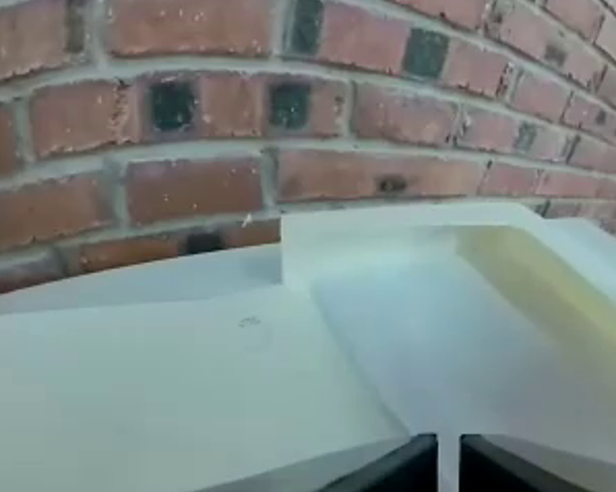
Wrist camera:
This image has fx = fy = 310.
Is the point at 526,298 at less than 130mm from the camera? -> no
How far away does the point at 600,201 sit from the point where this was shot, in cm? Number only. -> 44.9
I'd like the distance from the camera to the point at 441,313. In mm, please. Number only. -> 212
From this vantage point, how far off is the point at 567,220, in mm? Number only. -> 390
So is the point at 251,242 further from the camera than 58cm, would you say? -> no
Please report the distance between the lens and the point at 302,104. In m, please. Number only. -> 0.247
